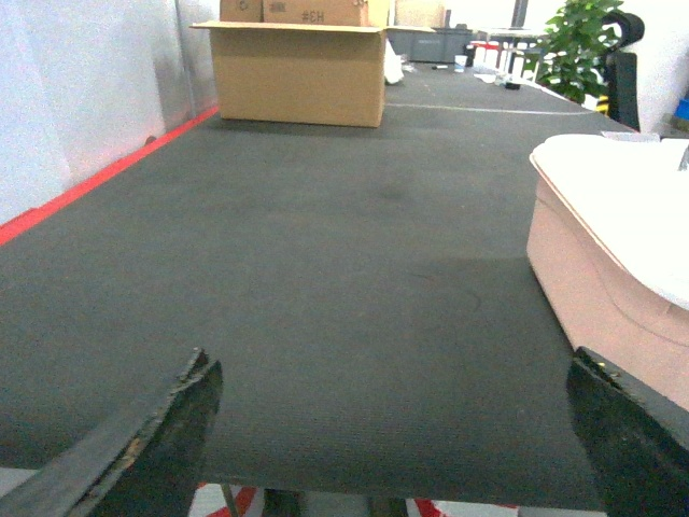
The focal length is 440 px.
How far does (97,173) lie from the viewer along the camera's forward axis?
2.811 ft

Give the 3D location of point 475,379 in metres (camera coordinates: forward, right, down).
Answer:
(0.395, 0.110, 0.102)

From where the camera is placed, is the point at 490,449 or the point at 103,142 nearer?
the point at 490,449

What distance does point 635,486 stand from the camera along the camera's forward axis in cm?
7.8

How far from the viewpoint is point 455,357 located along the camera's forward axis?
16.48 inches

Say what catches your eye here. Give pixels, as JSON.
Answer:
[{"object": "cardboard carton", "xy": [303, 73]}]

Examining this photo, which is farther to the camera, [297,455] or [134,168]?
[134,168]

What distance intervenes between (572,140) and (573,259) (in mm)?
156

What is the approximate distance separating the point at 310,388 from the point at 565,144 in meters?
0.372

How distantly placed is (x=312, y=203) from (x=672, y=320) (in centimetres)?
55.3

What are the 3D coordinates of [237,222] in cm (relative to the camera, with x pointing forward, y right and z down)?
(66.6, -18.0, -7.1)

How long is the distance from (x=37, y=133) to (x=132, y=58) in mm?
354

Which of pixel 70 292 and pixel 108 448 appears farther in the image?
pixel 70 292

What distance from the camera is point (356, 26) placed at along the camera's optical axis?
1.093 m

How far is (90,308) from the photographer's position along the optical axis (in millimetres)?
468

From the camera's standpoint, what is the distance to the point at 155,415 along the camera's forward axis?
0.073 meters

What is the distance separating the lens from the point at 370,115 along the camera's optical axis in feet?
3.903

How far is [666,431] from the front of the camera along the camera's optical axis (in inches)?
2.77
